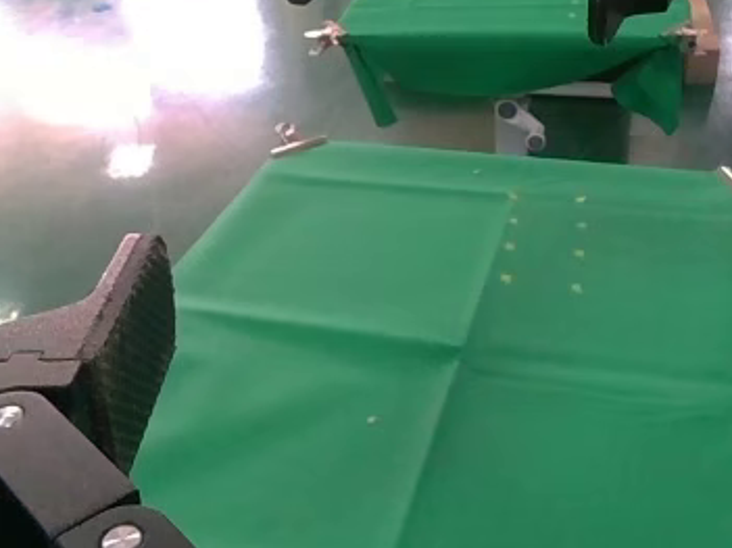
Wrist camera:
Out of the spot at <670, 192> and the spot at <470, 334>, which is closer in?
The spot at <470, 334> is closer to the camera.
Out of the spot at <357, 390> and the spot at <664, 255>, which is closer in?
The spot at <357, 390> is closer to the camera.
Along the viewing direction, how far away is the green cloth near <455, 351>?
Estimated at 32.8 in.
